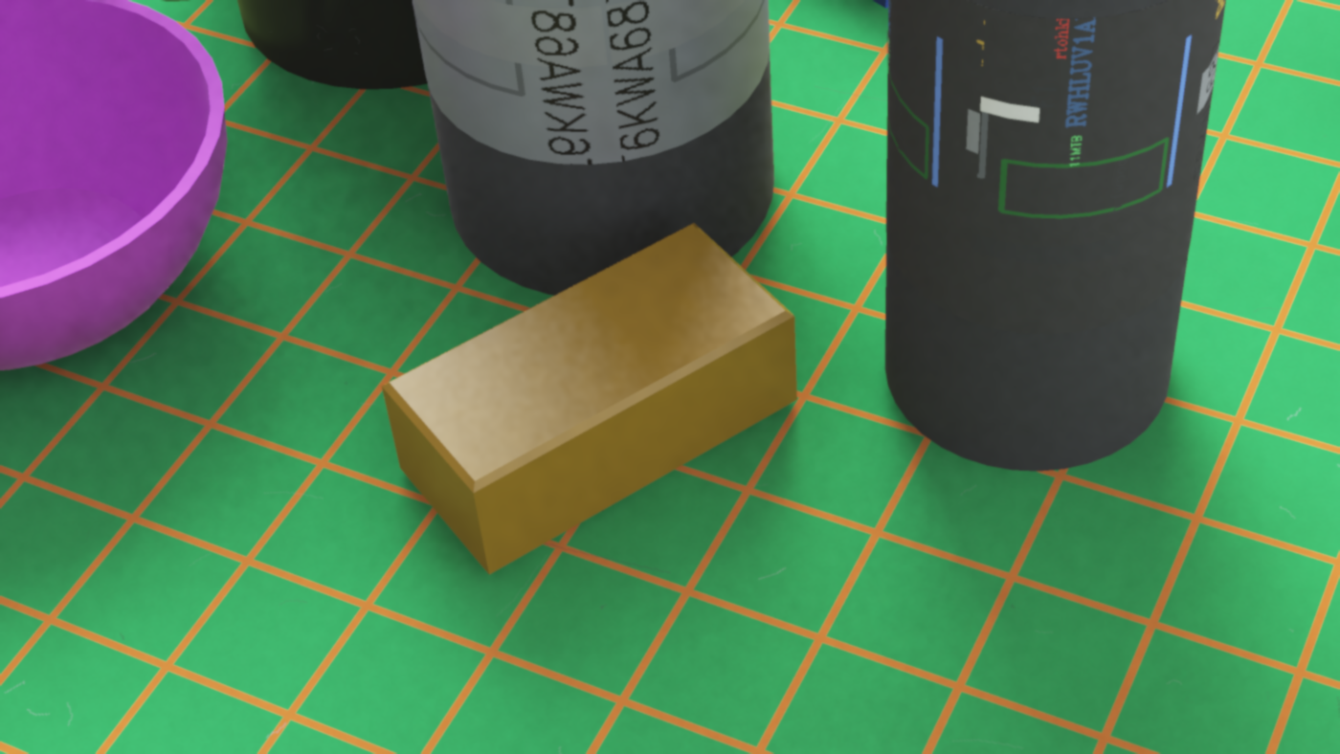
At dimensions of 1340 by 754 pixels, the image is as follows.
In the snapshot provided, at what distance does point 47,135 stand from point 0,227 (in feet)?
0.081

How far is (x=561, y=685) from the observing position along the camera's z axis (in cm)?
42.7

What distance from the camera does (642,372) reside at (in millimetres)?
444

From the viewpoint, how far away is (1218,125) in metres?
0.525

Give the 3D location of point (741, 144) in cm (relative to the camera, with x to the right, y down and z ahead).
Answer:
(1.5, -5.0, 48.6)

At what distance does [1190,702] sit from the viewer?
0.416m

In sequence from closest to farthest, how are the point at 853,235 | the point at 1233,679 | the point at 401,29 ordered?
the point at 1233,679 < the point at 853,235 < the point at 401,29

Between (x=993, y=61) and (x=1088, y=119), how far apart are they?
20mm

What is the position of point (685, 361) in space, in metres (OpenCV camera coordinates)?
(0.003, -0.003, 0.445)

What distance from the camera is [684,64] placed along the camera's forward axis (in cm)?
45.7

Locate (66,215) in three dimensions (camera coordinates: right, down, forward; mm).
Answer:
(-140, -38, 523)

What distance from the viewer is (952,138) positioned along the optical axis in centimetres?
40.2

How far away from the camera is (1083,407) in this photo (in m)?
0.444

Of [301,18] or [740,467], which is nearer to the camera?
[740,467]

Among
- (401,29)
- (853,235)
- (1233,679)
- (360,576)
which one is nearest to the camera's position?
(1233,679)

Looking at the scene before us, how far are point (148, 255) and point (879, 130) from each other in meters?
0.175

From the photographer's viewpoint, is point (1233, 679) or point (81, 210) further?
point (81, 210)

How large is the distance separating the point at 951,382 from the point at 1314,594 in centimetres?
8.1

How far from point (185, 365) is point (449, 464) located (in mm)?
90

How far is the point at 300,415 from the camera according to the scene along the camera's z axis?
48.0 centimetres

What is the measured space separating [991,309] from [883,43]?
14.6 cm

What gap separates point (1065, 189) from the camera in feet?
1.314
